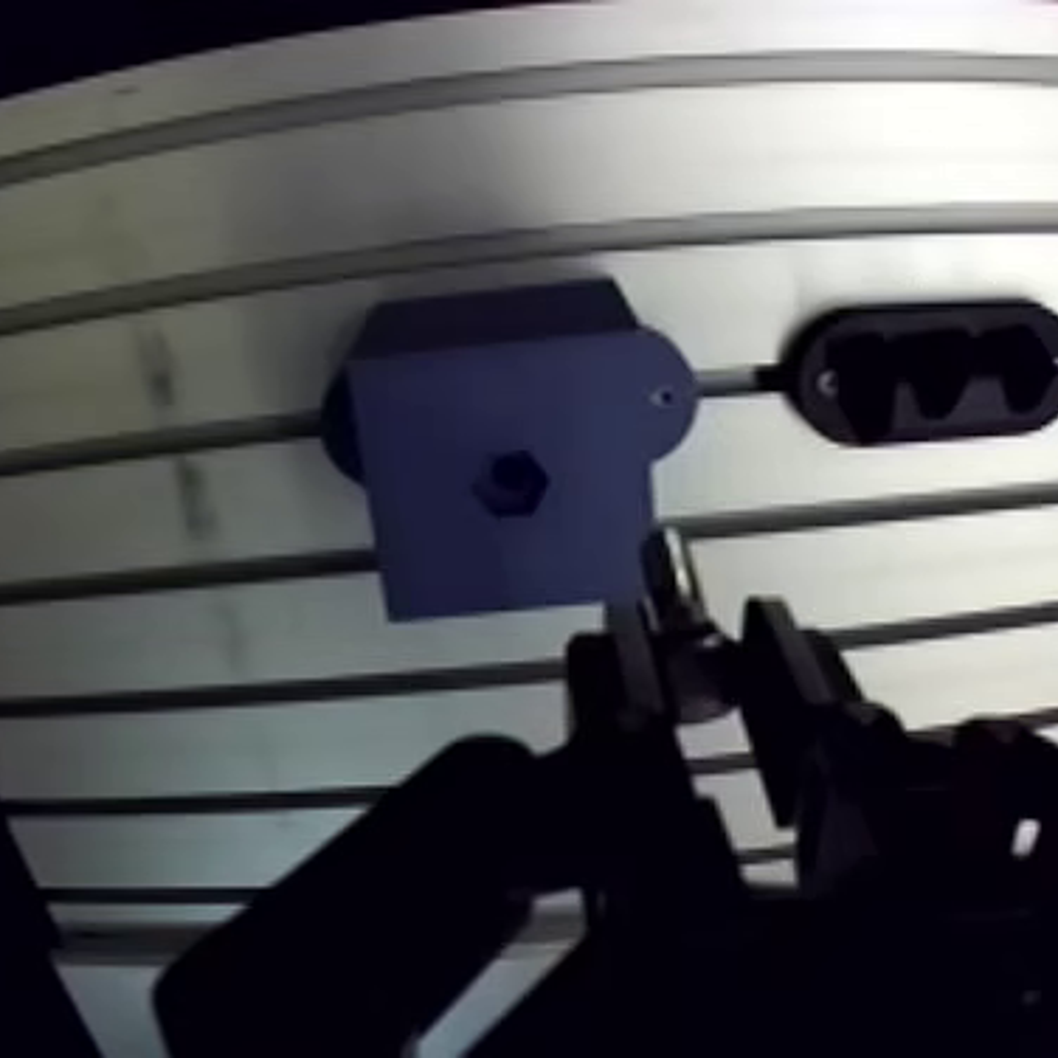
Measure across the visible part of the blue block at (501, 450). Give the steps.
Actual span ≈ 11.1 cm
Edge pixels: (335, 464), (689, 435)
Span in pixels = √((689 − 335)² + (464 − 435)²) = 355 px
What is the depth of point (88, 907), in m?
0.44
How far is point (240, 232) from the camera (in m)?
0.32
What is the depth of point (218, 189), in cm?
31.4
